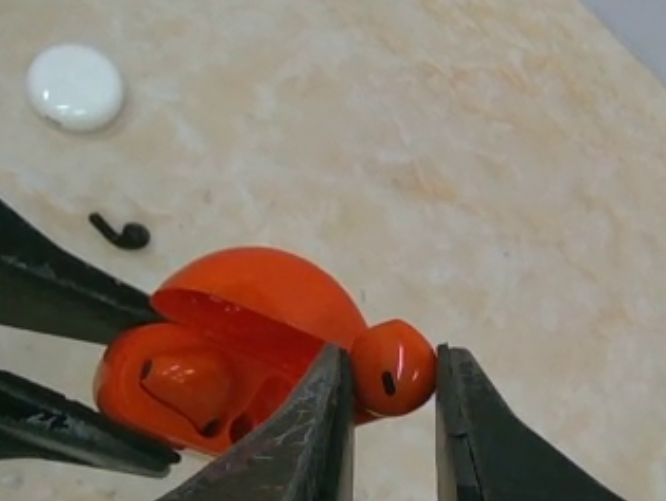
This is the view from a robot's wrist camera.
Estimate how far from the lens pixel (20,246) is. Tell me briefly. The depth at pixel (20,246) is 0.15m.
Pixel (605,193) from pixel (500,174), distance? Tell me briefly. Measured point to point, pixel (605,193) and pixel (500,174) are 0.09m apart.
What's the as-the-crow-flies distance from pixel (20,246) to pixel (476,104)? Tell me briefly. Straight-line distance, pixel (20,246) to pixel (476,104): 0.47m.
